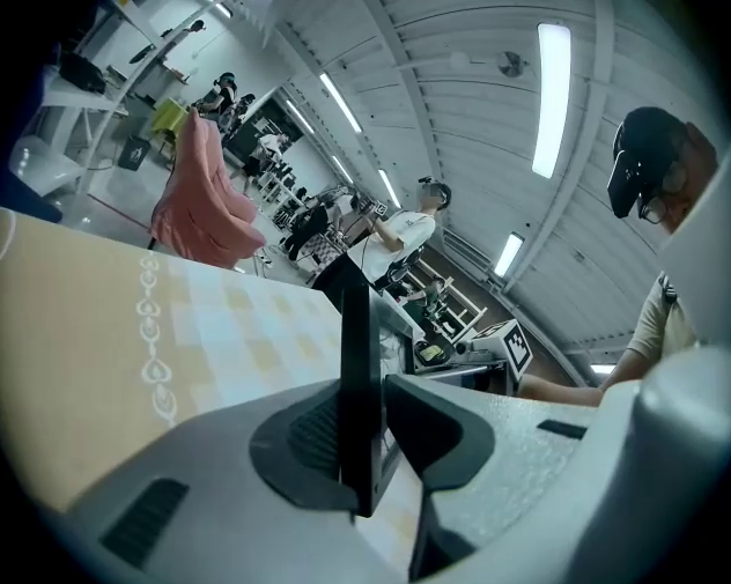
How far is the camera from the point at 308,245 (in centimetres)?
277.4

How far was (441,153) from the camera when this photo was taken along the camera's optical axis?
86.60 inches

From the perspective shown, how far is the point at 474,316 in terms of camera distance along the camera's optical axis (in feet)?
11.171

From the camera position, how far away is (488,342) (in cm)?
18.6

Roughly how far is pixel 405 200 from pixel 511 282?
3515 millimetres

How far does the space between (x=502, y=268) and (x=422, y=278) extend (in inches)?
79.24

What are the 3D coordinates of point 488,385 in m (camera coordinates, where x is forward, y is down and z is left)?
(0.162, 0.108, -0.141)

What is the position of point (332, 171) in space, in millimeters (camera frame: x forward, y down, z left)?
(4929, -3858, 1067)

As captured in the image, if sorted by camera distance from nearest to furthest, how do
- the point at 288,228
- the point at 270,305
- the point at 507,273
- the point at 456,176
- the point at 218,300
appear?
the point at 218,300 < the point at 270,305 < the point at 456,176 < the point at 507,273 < the point at 288,228

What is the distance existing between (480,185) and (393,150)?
6.685 feet

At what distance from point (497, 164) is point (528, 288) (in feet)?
8.075

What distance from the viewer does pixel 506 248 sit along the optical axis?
215.7 centimetres

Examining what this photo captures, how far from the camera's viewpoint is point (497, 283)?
3.397 m

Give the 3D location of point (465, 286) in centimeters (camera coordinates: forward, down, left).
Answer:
(402.9, -14.7, -250.6)

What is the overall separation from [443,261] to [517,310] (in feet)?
7.170

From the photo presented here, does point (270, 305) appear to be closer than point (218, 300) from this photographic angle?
No

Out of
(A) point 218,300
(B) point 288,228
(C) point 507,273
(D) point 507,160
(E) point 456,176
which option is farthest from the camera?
(B) point 288,228

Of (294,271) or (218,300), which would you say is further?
(294,271)

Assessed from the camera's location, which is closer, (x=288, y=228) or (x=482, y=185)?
(x=482, y=185)

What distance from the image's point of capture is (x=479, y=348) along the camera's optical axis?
0.647 feet

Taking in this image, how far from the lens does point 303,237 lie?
8.894 ft

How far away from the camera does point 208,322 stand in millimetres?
141

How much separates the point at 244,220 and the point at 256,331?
1.305 metres
